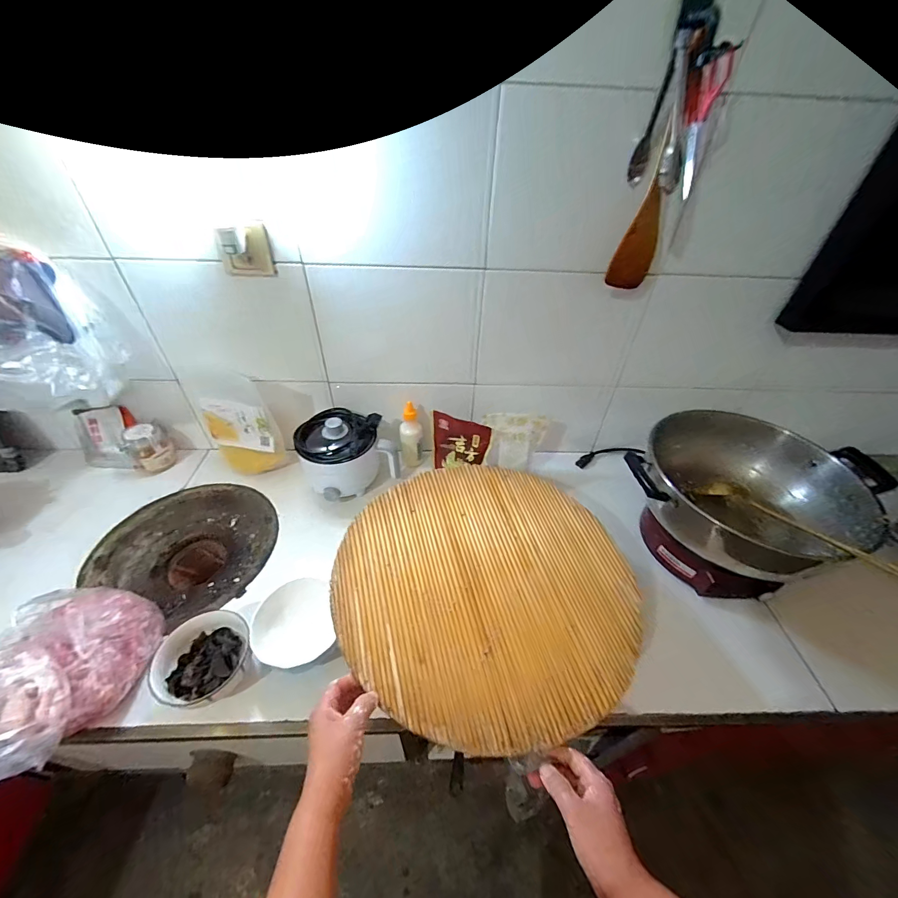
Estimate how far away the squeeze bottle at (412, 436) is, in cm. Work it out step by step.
Edges: (411, 401), (411, 470)
True span across the line of sight ≈ 16.4 cm
Span in the image = 470 - 401 = 69 px
Focal length ≈ 380 px
Distance = focal length * true span / span in the image = 380 * 16.4 / 69 = 90.3 cm
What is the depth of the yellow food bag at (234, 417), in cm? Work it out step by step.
Edges: (211, 372), (264, 473)
True span across the line of sight ≈ 26.1 cm
Span in the image = sqrt((264 - 211)^2 + (473 - 372)^2) = 114 px
Distance = focal length * true span / span in the image = 380 * 26.1 / 114 = 87.0 cm
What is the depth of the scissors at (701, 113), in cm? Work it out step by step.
Edges: (736, 44), (682, 201)
True span across the line of sight ≈ 23.5 cm
Span in the image = sqrt((736 - 682)^2 + (201 - 44)^2) = 166 px
Distance = focal length * true span / span in the image = 380 * 23.5 / 166 = 53.8 cm
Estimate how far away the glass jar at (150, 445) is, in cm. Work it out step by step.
Edges: (136, 424), (163, 472)
True span across the line of sight ≈ 13.0 cm
Span in the image = sqrt((163 - 136)^2 + (472 - 424)^2) = 55 px
Distance = focal length * true span / span in the image = 380 * 13.0 / 55 = 89.8 cm
